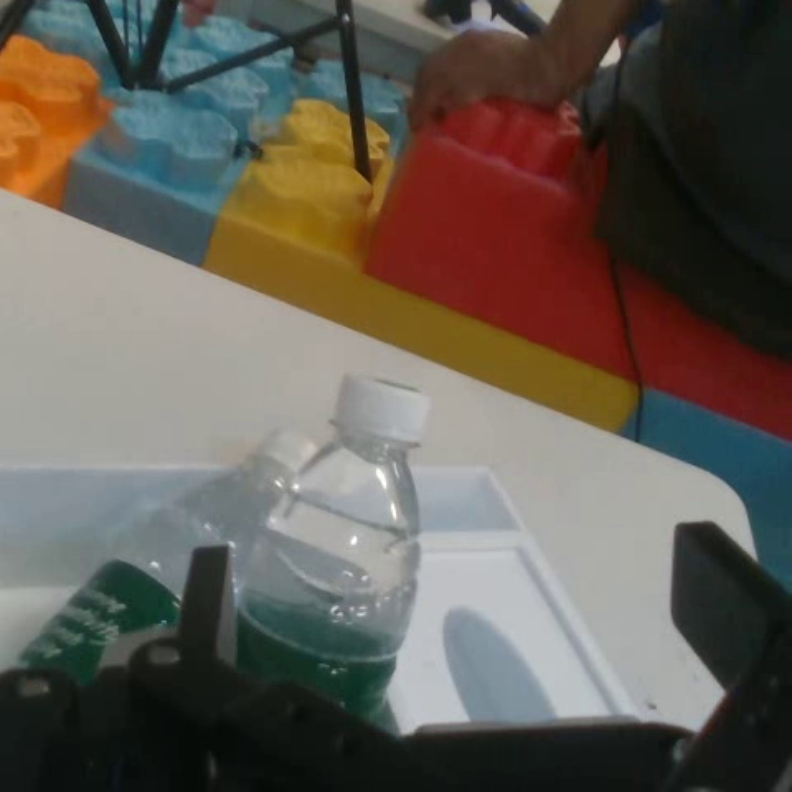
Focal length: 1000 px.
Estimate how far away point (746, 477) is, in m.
0.99
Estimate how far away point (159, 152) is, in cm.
94.6
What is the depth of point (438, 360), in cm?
98.7
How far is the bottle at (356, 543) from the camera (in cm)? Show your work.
Real size ≈ 5.3 cm
Edges: (271, 519), (418, 561)
Size in pixels = √((418 - 271)² + (561 - 519)²) = 153 px
Distance from the camera = focal length · real size / size in pixels = 1000 · 5.3 / 153 = 34.6 cm
